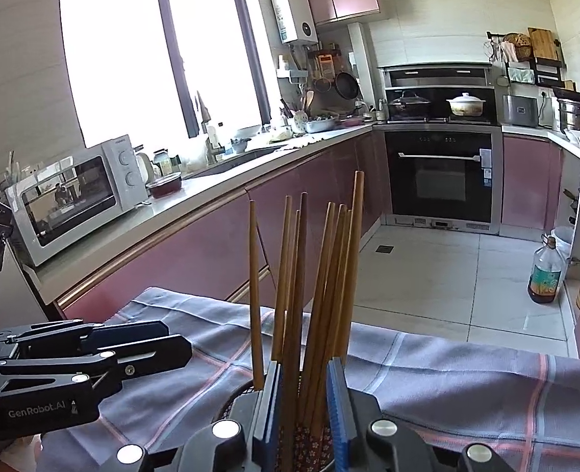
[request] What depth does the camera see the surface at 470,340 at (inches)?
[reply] about 45 in
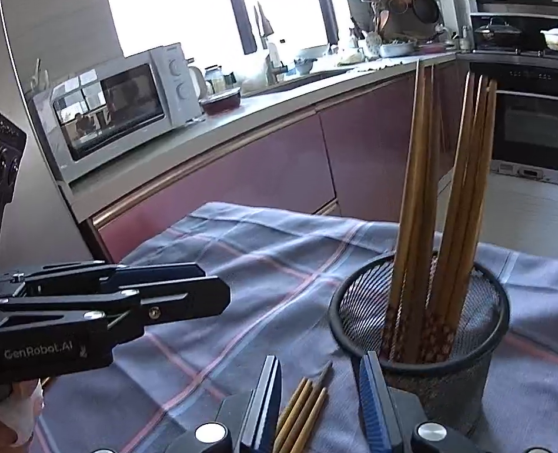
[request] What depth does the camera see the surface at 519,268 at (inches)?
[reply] about 11 in
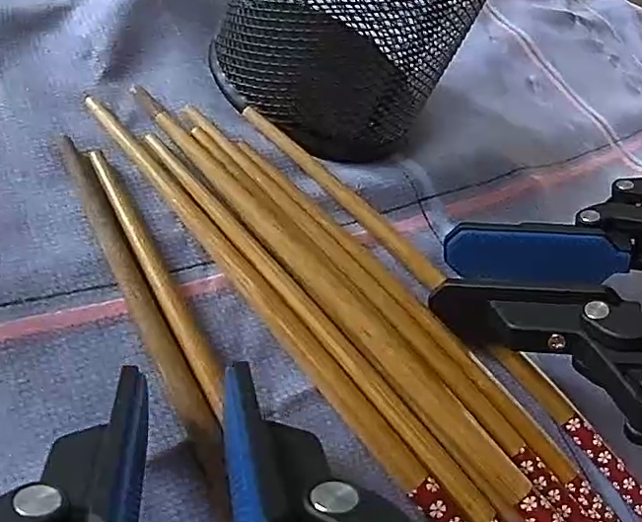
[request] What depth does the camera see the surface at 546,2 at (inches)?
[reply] about 16 in
